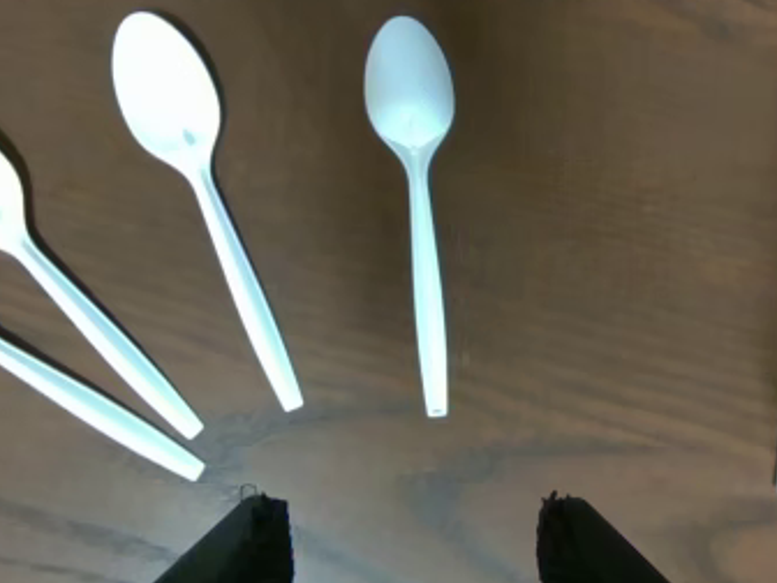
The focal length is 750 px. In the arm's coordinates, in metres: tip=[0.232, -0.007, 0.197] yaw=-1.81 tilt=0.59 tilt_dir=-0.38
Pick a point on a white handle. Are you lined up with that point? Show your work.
White handle: at (84, 401)
Where the gripper would land: (351, 423)
Error right in the image ≈ -0.105 m
Error up in the image ≈ 0.007 m
Image right, in the arm's axes = (cos(yaw), sin(yaw)) = (cos(-1.81), sin(-1.81)) = (-0.237, -0.972)
Image up, in the arm's axes = (-sin(yaw), cos(yaw)) = (0.972, -0.237)
Move = error right × image right + error up × image up = -0.105 × (-0.237, -0.972) + 0.007 × (0.972, -0.237) = (0.032, 0.100) m
New position = tip + move = (0.232, -0.007) + (0.032, 0.100) = (0.264, 0.093) m
Distance to move = √(0.032² + 0.100²) = 0.105 m
Lined up (within 0.02 m)? 0.105 ≥ 0.02, so no
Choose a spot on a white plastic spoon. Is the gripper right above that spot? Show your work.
White plastic spoon: at (160, 75)
Where the gripper would land: (351, 423)
Error right in the image ≈ -0.080 m
Error up in the image ≈ 0.139 m
Image right, in the arm's axes = (cos(yaw), sin(yaw)) = (cos(-1.81), sin(-1.81)) = (-0.237, -0.972)
Image up, in the arm's axes = (-sin(yaw), cos(yaw)) = (0.972, -0.237)
Move = error right × image right + error up × image up = -0.080 × (-0.237, -0.972) + 0.139 × (0.972, -0.237) = (0.154, 0.045) m
New position = tip + move = (0.232, -0.007) + (0.154, 0.045) = (0.386, 0.038) m
Distance to move = √(0.154² + 0.045²) = 0.160 m
Lined up (within 0.02 m)? 0.160 ≥ 0.02, so no
